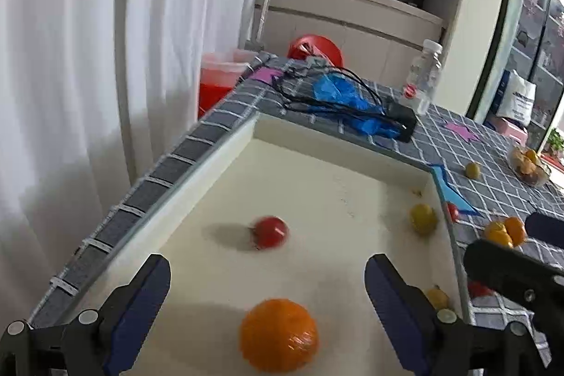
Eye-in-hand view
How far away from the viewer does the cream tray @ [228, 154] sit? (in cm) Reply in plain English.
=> The cream tray @ [228, 154] has a depth from the camera of 25.7 cm.
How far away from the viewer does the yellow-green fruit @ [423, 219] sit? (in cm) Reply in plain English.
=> The yellow-green fruit @ [423, 219] has a depth from the camera of 22.3 cm.
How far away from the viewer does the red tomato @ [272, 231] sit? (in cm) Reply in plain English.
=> The red tomato @ [272, 231] has a depth from the camera of 18.9 cm.
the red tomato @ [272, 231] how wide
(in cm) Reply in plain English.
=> The true width of the red tomato @ [272, 231] is 2.6 cm.
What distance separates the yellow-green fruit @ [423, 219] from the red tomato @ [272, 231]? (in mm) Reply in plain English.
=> In the real scene, the yellow-green fruit @ [423, 219] and the red tomato @ [272, 231] are separated by 139 mm, point to point.
